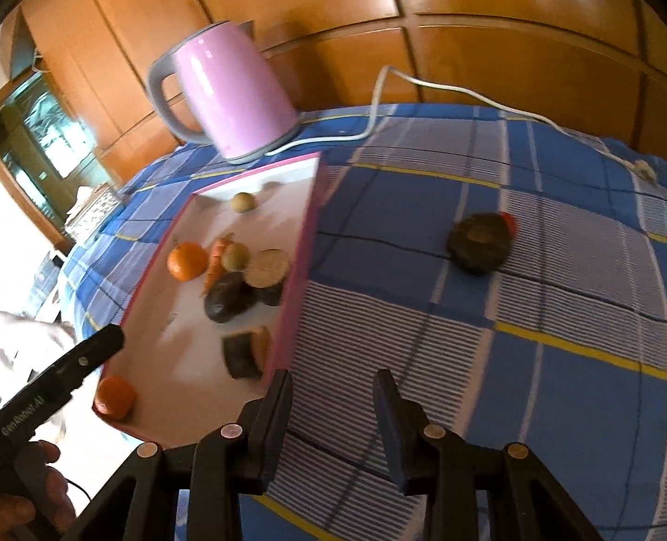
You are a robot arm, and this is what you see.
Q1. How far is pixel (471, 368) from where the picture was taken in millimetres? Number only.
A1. 145

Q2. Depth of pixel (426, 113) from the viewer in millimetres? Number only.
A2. 364

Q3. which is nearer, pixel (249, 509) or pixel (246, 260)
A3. pixel (249, 509)

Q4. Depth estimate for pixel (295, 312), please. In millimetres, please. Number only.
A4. 187

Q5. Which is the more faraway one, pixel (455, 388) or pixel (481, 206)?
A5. pixel (481, 206)

